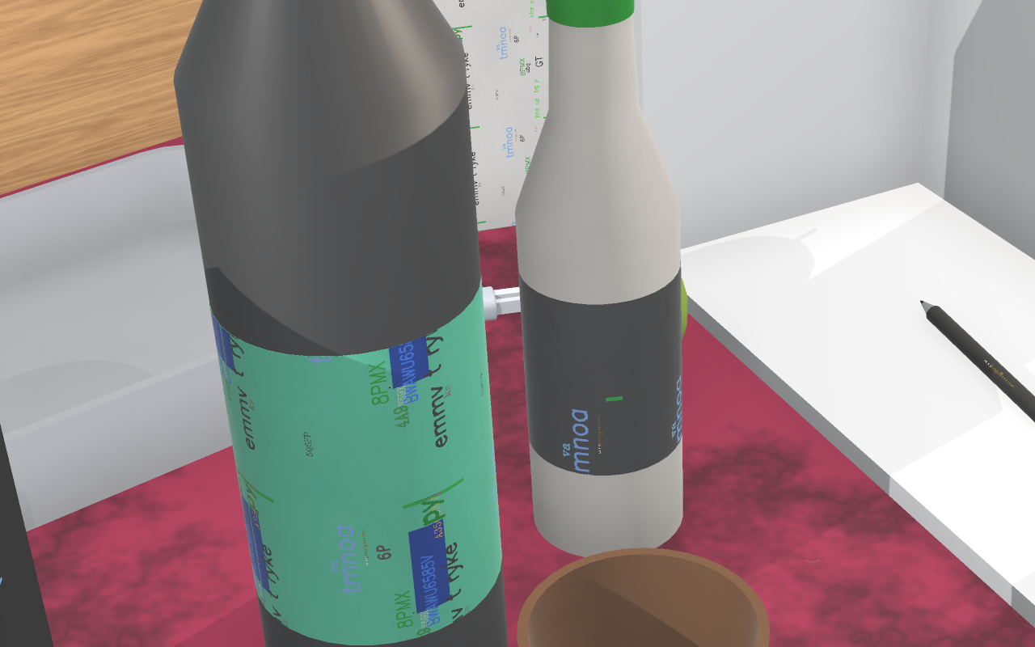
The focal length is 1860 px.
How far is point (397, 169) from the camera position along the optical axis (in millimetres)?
539

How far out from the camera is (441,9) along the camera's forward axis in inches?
34.93

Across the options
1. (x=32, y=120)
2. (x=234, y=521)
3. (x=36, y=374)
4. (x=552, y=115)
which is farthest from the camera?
(x=32, y=120)

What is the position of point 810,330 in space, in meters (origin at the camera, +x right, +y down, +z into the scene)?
(0.132, 0.003, 0.836)

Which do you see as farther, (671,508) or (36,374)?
(36,374)

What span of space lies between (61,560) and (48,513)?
0.028 metres

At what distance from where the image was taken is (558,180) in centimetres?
64.8

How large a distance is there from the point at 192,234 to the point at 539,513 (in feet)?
1.036

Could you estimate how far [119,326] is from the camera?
88.5 centimetres

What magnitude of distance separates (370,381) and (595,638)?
4.09 inches

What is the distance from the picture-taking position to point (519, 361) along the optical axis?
84.5cm

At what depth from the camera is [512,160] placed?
3.071ft

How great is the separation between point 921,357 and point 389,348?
1.075ft

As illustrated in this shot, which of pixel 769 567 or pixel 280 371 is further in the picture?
pixel 769 567

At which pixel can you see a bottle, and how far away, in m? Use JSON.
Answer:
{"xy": [600, 298], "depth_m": 0.659}

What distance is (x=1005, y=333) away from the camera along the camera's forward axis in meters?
0.825

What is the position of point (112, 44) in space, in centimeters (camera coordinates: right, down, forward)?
(-22.3, -15.4, 102.2)

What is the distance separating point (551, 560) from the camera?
721mm
